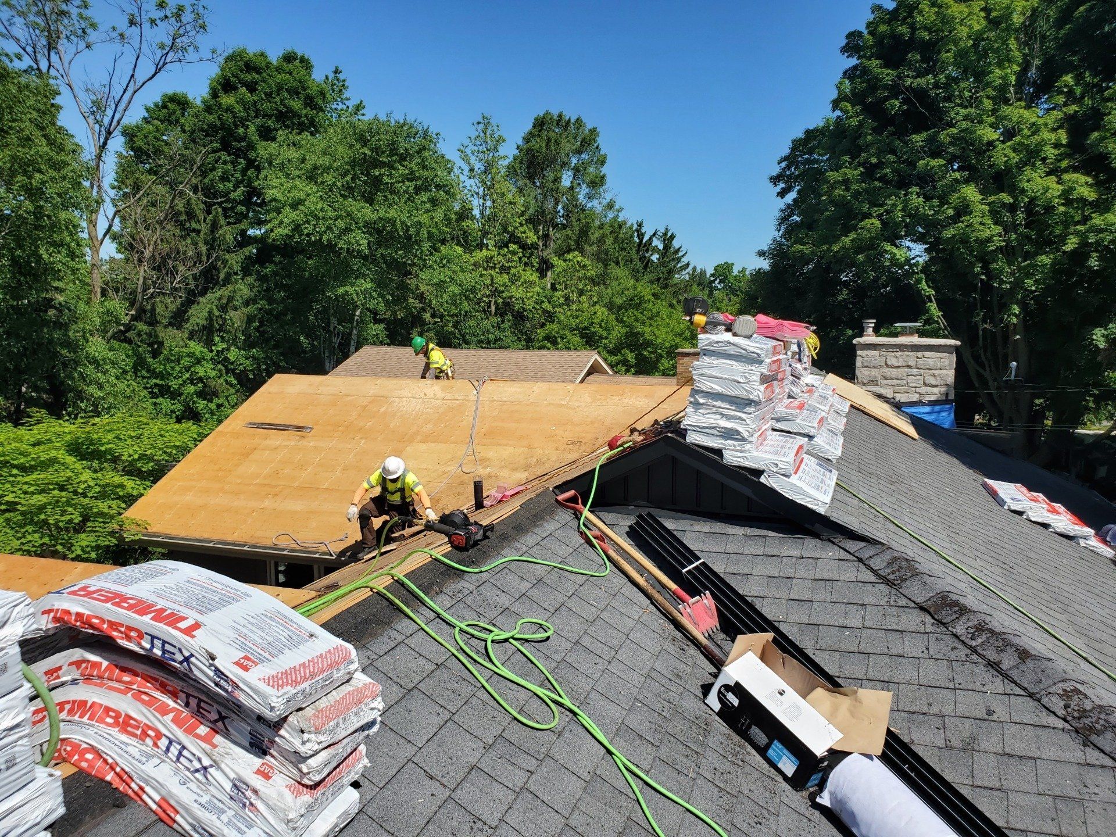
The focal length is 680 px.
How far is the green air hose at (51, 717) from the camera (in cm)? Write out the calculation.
Opposite edges: (24, 662), (43, 766)
Physical size ≈ 32.9 cm
Size in the image = √((43 − 24)² + (766 − 662)²) = 106 px
Depth = focal length × physical size ÷ size in the image = 680 × 32.9 ÷ 106 = 211.1 cm
